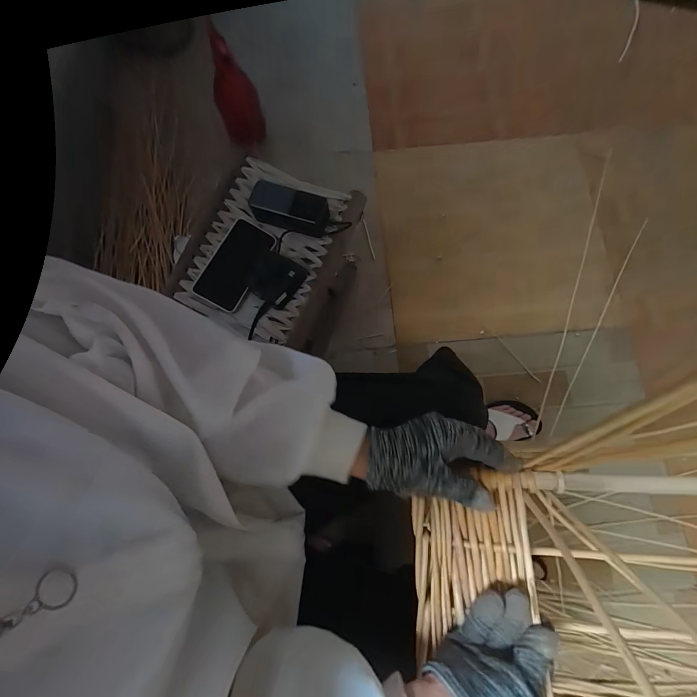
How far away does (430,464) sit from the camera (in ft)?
0.972

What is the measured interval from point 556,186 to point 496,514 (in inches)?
43.32

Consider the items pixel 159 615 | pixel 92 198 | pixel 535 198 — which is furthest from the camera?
pixel 535 198

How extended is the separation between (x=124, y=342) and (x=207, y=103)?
0.989m

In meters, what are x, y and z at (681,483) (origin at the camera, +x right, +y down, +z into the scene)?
(0.278, 0.113, 0.279)

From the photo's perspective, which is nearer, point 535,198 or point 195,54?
point 195,54

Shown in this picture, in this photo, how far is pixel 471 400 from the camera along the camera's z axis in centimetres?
41.6

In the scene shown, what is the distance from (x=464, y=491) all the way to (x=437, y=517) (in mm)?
45

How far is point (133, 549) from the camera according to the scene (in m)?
0.219

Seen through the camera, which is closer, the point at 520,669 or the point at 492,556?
the point at 520,669

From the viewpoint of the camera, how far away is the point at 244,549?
1.168 feet

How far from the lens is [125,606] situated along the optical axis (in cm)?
20.5

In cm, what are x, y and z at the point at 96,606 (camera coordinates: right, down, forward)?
(-14.6, 14.9, 19.4)

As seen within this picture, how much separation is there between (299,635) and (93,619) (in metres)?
0.181

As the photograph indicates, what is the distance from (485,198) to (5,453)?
1166 mm

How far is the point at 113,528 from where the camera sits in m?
0.211

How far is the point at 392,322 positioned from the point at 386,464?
626 mm

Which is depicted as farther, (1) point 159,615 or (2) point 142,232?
(2) point 142,232

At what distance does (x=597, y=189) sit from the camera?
100.2 cm

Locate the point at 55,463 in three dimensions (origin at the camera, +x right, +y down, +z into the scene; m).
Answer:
(-0.160, 0.063, 0.183)

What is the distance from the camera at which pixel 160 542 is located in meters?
0.234

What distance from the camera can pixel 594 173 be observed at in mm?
1002

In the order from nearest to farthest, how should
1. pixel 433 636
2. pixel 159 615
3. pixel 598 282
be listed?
pixel 159 615
pixel 433 636
pixel 598 282
